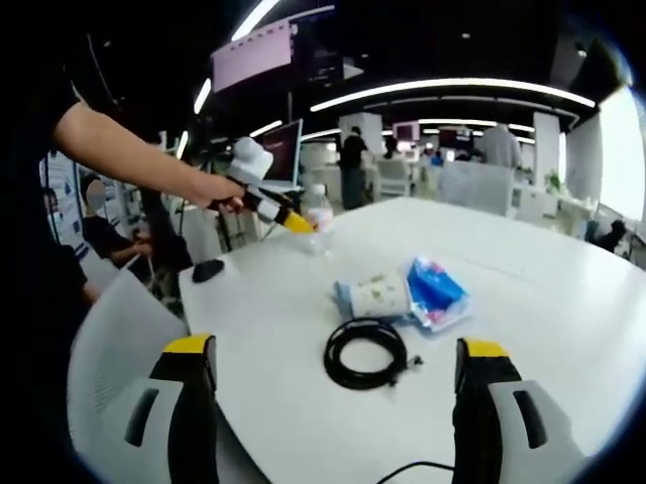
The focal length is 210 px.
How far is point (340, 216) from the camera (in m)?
0.88
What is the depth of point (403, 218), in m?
0.80
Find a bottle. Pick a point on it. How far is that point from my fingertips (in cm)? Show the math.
Where the fingertips would meet: pixel (350, 333), depth ~ 12.8 cm
Bottle: pixel (319, 214), depth ~ 51.0 cm
Ahead = object depth - fingertip depth = 51.0 - 12.8 = 38.2 cm
Right of the fingertips ~ -4.2 cm
Down from the fingertips ~ -13.1 cm
Total distance = sqrt(ahead**2 + right**2 + down**2) = sqrt(38.2**2 + (-4.2)**2 + (-13.1)**2) = 40.6 cm
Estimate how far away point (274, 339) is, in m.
0.29
